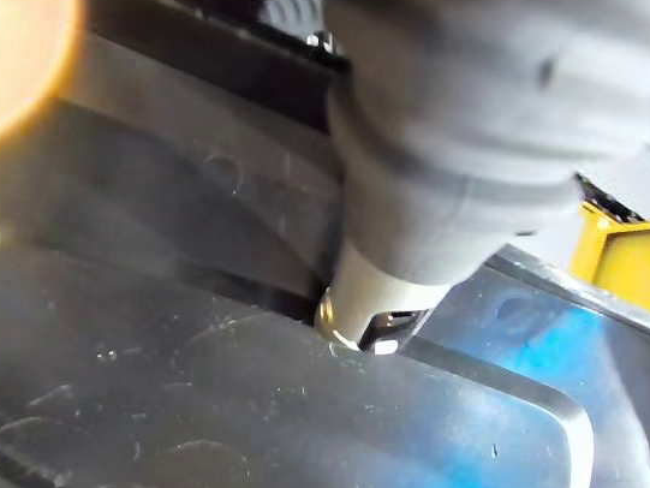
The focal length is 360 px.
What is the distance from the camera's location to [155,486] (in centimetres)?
10.9

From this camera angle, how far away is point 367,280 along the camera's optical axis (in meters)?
0.09

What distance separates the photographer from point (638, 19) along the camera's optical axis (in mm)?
41

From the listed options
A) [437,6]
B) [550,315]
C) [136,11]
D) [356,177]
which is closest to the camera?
[437,6]

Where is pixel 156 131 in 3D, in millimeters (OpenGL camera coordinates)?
(-54, 36, -118)

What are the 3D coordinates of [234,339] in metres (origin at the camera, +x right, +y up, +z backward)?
(-0.029, -0.031, -0.120)

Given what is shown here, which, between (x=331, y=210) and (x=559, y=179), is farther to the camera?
(x=331, y=210)

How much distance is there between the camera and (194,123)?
11.6 centimetres

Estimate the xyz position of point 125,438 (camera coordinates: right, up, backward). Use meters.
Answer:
(-0.059, -0.057, -0.110)

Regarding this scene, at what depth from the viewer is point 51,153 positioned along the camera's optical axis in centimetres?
11.8

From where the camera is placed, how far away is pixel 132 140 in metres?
0.12

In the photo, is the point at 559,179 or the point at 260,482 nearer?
the point at 559,179

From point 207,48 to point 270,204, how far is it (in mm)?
48

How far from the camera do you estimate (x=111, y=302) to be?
0.12 meters

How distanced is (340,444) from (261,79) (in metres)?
0.12

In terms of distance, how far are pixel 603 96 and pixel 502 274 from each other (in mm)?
100

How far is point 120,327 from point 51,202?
1.78 inches

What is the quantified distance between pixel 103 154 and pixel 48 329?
56 millimetres

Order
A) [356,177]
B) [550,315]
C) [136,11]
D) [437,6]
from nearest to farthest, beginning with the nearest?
1. [437,6]
2. [356,177]
3. [136,11]
4. [550,315]

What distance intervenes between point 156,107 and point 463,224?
100 millimetres

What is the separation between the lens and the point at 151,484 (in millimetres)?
109

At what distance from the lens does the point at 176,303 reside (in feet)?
0.39
